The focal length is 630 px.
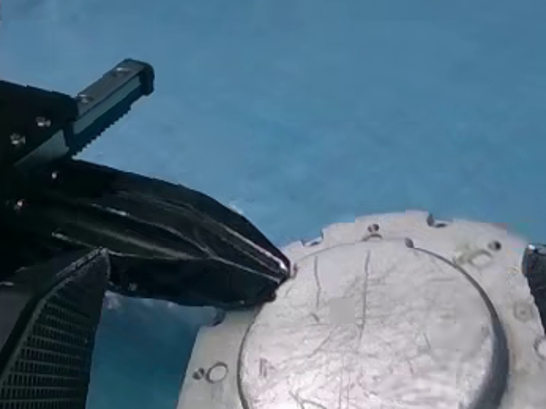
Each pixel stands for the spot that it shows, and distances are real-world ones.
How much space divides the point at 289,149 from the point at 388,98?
49mm

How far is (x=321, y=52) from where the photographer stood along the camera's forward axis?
323 mm

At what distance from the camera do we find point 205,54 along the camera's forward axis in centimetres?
36.3

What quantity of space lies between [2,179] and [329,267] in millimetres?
82

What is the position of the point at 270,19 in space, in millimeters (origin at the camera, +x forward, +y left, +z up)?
(370, 2, 110)

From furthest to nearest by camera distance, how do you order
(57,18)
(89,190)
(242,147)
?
(57,18) → (242,147) → (89,190)

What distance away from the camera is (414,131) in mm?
255

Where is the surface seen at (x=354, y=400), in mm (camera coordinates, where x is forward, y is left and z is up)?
(113, -15, -35)

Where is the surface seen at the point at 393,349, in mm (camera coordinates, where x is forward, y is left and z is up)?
(118, -23, -27)

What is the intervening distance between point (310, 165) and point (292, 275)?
12.1 centimetres

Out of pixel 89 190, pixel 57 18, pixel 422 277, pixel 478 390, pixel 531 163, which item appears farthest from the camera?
pixel 57 18

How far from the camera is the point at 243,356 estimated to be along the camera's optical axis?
13.1 cm

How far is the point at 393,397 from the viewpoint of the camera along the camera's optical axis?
0.111m

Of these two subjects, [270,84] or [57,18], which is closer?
[270,84]

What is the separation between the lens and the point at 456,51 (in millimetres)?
287

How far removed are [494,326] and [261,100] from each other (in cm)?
21.0

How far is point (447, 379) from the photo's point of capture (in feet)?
0.361

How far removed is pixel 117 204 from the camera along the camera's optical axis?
15.5cm

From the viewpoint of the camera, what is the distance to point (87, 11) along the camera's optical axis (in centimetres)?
49.5

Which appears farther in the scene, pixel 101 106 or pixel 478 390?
pixel 101 106

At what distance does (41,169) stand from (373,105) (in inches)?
6.30

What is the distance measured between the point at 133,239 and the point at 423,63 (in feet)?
0.609

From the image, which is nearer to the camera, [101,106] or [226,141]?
[101,106]
